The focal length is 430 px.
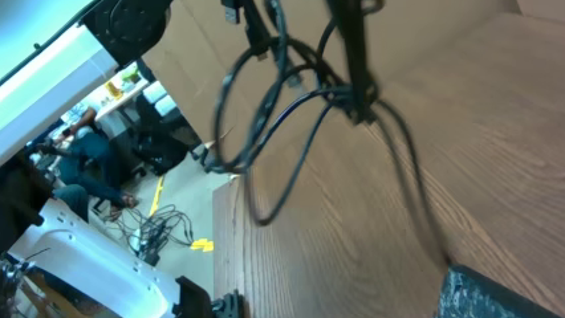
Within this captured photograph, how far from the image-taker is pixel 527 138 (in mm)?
677

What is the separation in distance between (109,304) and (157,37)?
31.1 cm

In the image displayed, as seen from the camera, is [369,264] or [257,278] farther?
[257,278]

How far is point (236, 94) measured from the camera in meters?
1.002

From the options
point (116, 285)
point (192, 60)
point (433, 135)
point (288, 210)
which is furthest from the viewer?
point (192, 60)

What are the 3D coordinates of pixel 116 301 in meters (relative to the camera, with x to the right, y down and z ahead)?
(-0.190, 0.162, 0.484)

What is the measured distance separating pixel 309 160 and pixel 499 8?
1.814ft

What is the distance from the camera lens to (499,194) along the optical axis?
62.4 centimetres

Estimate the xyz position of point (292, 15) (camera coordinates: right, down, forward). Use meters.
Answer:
(0.021, -0.320, 0.946)

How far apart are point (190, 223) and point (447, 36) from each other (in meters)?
2.146

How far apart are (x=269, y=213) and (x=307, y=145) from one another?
189 mm

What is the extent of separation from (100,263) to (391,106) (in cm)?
65.6

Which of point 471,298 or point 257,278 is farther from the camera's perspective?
point 257,278

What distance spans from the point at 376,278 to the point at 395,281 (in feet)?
0.097

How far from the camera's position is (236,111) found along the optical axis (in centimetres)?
101.8

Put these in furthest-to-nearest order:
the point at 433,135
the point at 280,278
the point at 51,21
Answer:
1. the point at 51,21
2. the point at 433,135
3. the point at 280,278

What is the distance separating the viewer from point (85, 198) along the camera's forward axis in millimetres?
2123

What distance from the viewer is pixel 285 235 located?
2.627ft

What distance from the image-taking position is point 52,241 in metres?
0.438

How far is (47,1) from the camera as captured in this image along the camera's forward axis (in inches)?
127.31

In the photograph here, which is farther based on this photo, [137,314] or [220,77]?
[220,77]

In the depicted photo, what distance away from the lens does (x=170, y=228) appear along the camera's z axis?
2.849m

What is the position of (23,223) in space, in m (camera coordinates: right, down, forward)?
(-0.264, 0.066, 0.417)
